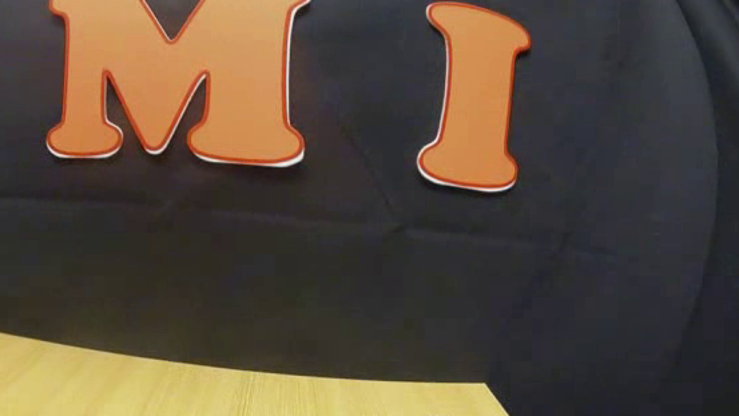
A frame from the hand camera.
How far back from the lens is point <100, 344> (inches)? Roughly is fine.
22
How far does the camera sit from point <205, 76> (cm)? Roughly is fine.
47
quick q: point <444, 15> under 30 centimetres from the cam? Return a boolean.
False
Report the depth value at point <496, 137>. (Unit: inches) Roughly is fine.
22
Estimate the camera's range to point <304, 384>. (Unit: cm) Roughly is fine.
61
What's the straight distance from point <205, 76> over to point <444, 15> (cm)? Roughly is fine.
32
